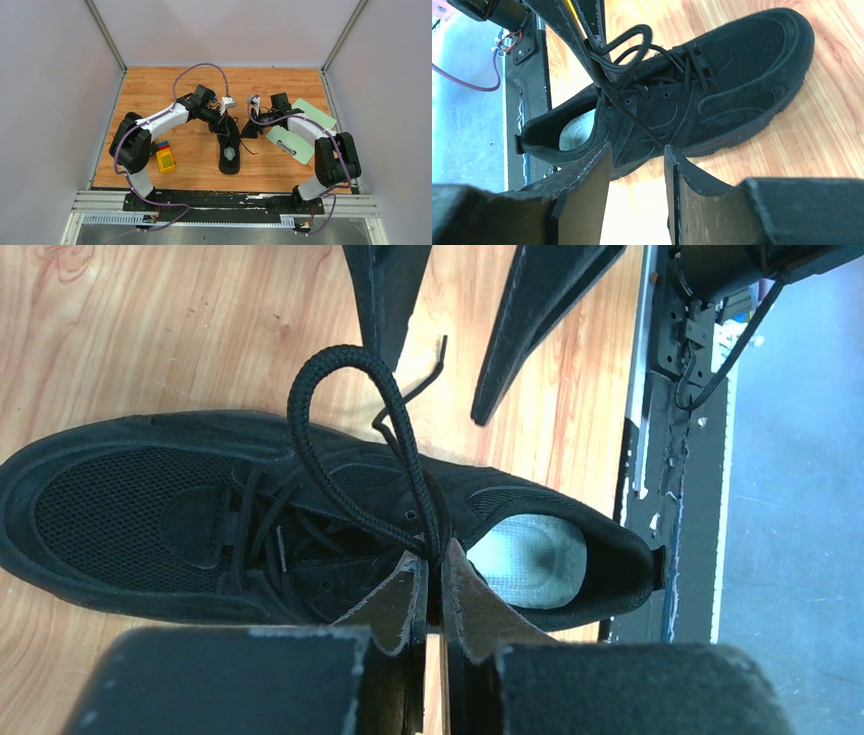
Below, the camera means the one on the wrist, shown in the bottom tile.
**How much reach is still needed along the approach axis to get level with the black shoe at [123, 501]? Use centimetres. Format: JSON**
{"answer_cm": 1.5}

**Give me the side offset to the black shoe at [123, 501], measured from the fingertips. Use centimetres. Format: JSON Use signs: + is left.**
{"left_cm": 11.2}

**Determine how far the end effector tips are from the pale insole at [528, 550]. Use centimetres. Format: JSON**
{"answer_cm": 11.0}

